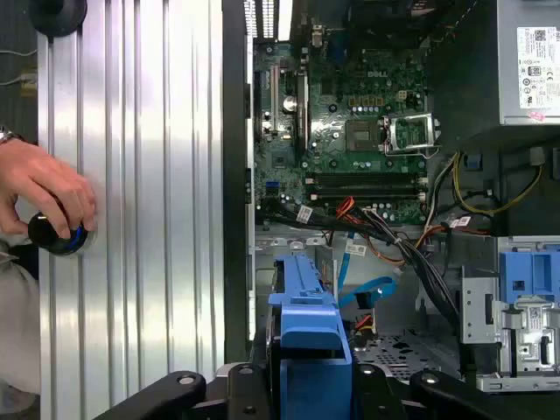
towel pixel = Can't see any towel
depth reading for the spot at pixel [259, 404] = 91mm
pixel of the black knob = [54, 236]
